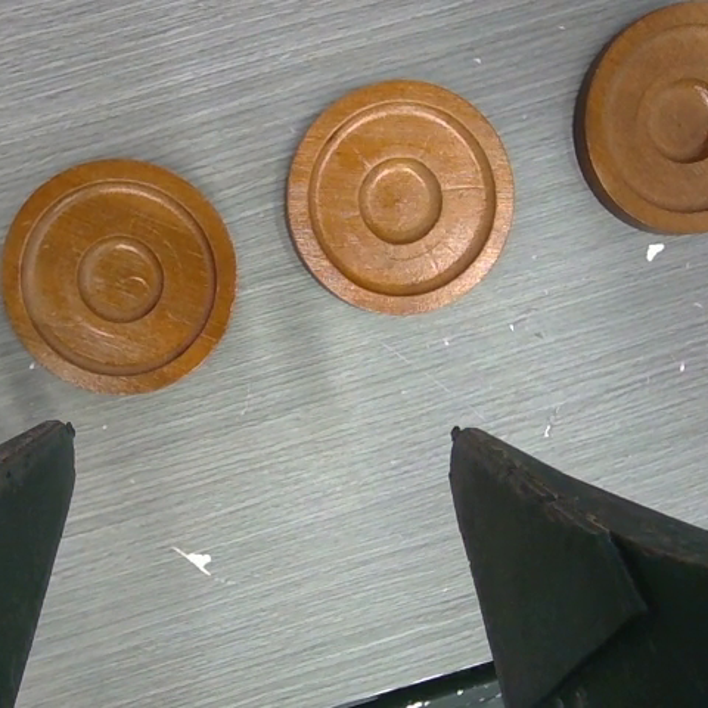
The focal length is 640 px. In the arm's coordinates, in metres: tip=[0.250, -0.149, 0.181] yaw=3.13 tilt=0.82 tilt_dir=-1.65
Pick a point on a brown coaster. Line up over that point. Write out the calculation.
Brown coaster: pixel (398, 177)
Where the gripper would land: (240, 374)
Gap right in the image ≈ 0.076 m
Gap up in the image ≈ 0.095 m
Image right, in the arm's axes = (cos(yaw), sin(yaw)) = (cos(3.13), sin(3.13)) = (-1.000, 0.012)
Image up, in the arm's axes = (-sin(yaw), cos(yaw)) = (-0.012, -1.000)
Move = gap right × image right + gap up × image up = 0.076 × (-1.000, 0.012) + 0.095 × (-0.012, -1.000) = (-0.077, -0.094) m
Target = tip + move = (0.250, -0.149) + (-0.077, -0.094) = (0.173, -0.243) m
Length of the move = √((-0.077)² + (-0.094)²) = 0.122 m
Lined up to begin with (within 0.02 m)? 0.122 ≥ 0.02, so no
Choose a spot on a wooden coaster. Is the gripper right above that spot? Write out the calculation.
Wooden coaster: pixel (691, 95)
Where the gripper would land: (240, 374)
Gap right in the image ≈ 0.220 m
Gap up in the image ≈ 0.138 m
Image right, in the arm's axes = (cos(yaw), sin(yaw)) = (cos(3.13), sin(3.13)) = (-1.000, 0.012)
Image up, in the arm's axes = (-sin(yaw), cos(yaw)) = (-0.012, -1.000)
Move = gap right × image right + gap up × image up = 0.220 × (-1.000, 0.012) + 0.138 × (-0.012, -1.000) = (-0.222, -0.135) m
Target = tip + move = (0.250, -0.149) + (-0.222, -0.135) = (0.028, -0.284) m
Length of the move = √((-0.222)² + (-0.135)²) = 0.260 m
Lined up (within 0.02 m)? 0.260 ≥ 0.02, so no
